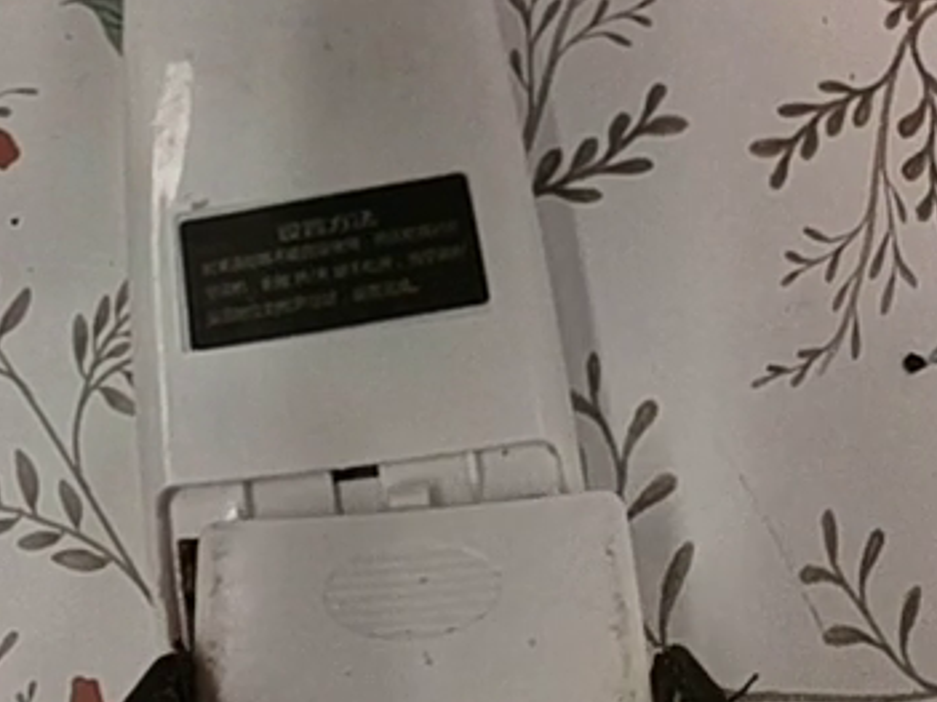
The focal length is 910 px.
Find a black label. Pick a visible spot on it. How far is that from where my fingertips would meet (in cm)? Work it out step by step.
Where the fingertips would meet: pixel (424, 695), depth: about 9.3 cm
Black label: pixel (375, 254), depth: about 11.1 cm
Ahead = object depth - fingertip depth = 11.1 - 9.3 = 1.8 cm
Right of the fingertips: about -0.6 cm
Down from the fingertips: about -4.9 cm
Total distance = sqrt(ahead^2 + right^2 + down^2) = sqrt(1.8^2 + (-0.6)^2 + (-4.9)^2) = 5.3 cm
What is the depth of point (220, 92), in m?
0.119
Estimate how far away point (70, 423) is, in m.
0.124
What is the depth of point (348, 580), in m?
0.093
